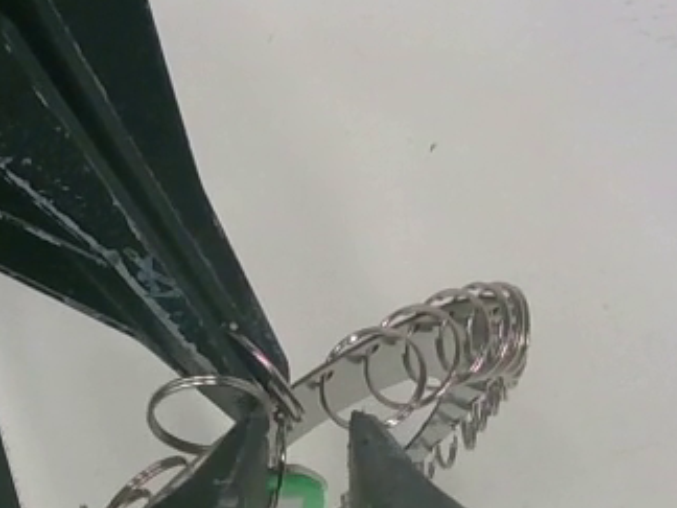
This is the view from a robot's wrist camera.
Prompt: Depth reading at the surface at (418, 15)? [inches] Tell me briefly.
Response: Maybe 21.5in.

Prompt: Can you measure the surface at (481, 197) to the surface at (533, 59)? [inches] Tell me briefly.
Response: About 4.7in.

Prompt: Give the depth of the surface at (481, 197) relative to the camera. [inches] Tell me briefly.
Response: Somewhere near 18.2in.

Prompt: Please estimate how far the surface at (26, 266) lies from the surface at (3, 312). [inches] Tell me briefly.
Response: About 10.3in, straight-line.

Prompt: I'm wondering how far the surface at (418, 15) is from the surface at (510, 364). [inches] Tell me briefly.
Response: I get 15.3in.

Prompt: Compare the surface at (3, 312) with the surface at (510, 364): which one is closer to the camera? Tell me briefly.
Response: The surface at (510, 364) sits closer.

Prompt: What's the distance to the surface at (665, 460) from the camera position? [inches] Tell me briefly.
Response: Approximately 15.0in.

